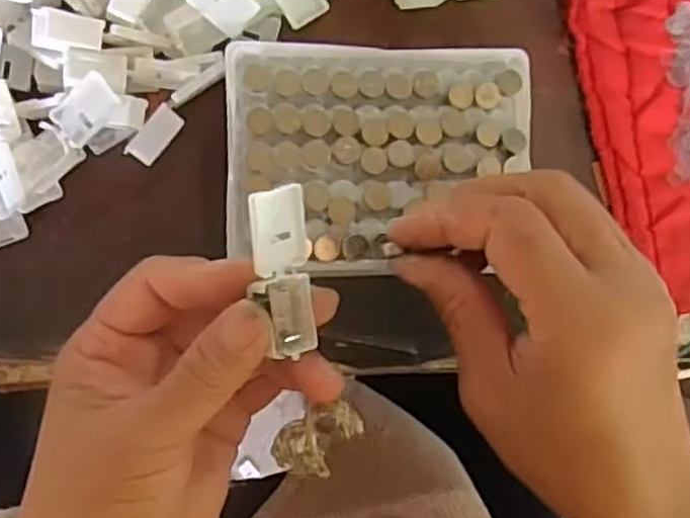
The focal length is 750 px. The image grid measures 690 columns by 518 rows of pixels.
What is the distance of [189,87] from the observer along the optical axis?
314 millimetres

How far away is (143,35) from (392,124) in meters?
0.112

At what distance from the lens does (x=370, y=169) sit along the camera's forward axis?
0.309 m

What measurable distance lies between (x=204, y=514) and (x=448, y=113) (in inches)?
7.37

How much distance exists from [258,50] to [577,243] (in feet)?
0.514

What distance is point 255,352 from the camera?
0.776ft

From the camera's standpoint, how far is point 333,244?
1.011 feet

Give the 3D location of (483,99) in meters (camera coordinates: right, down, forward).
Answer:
(0.058, -0.068, 0.321)

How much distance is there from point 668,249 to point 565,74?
9.6 centimetres

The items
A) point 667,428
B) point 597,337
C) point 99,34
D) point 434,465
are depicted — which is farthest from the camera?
point 434,465

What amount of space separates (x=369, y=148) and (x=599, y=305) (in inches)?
4.89

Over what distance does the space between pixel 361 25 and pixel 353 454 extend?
227 millimetres

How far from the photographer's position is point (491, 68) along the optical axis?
0.328m

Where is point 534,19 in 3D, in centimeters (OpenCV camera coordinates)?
(9.2, -11.6, 36.9)

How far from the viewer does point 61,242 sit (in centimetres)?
32.0

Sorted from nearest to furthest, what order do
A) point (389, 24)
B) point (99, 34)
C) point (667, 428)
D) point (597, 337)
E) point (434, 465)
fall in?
point (597, 337) < point (667, 428) < point (99, 34) < point (389, 24) < point (434, 465)

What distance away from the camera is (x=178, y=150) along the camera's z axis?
32.9 centimetres

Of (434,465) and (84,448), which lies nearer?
(84,448)

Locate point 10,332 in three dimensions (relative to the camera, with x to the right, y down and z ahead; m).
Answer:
(-0.142, 0.031, 0.314)

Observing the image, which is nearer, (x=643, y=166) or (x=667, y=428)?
(x=667, y=428)

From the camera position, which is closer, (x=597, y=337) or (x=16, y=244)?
(x=597, y=337)

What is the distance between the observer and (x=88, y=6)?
0.306m

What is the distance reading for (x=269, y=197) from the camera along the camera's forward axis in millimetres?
231
